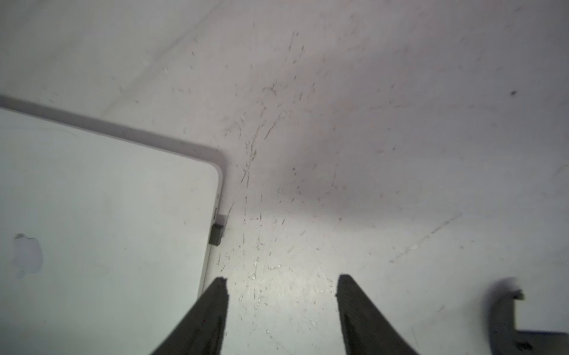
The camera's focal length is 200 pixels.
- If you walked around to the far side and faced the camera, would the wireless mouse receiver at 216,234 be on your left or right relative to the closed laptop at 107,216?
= left
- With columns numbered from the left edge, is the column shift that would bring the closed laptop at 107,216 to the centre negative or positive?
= positive
